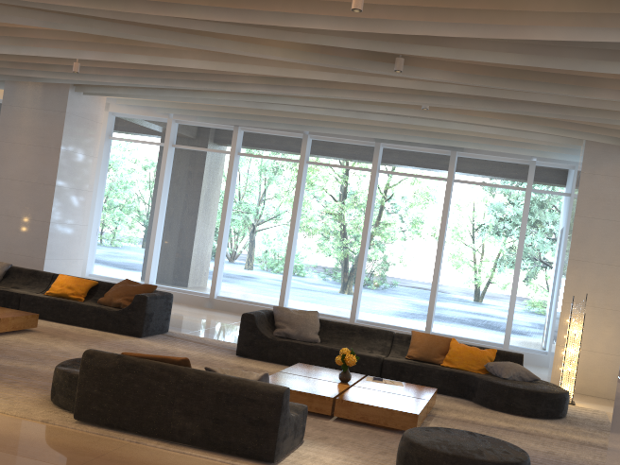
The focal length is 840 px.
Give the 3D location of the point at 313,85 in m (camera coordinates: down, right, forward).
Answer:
(-1.89, 0.04, 10.80)

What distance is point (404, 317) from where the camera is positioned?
15216mm

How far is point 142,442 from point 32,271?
22.3 feet

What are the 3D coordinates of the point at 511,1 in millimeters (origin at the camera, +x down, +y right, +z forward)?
(-1784, 1558, 6467)

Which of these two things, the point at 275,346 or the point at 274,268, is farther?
the point at 274,268

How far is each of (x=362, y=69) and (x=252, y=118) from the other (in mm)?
6659

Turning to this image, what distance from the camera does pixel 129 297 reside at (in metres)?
11.6

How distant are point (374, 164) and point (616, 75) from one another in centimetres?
724

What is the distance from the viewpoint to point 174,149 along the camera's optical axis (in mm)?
16474

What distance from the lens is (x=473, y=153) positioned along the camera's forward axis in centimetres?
1479

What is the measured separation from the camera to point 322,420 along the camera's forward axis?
7852 mm

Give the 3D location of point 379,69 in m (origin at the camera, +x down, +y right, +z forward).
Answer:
(-1.70, 0.72, 8.74)

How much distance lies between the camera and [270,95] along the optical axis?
12101 millimetres

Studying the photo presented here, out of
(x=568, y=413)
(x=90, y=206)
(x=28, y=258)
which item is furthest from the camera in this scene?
(x=90, y=206)

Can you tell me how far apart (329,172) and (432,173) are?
1.92m

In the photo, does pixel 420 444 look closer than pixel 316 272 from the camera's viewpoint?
Yes

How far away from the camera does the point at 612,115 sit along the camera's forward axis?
9.53 m

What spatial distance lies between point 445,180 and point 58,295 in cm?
707

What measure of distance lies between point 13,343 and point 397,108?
5.79 meters

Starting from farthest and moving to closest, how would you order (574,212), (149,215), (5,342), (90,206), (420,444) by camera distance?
(149,215), (90,206), (574,212), (5,342), (420,444)

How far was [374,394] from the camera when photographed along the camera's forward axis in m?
8.34

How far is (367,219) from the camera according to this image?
1523cm

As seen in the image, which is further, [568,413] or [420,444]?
[568,413]
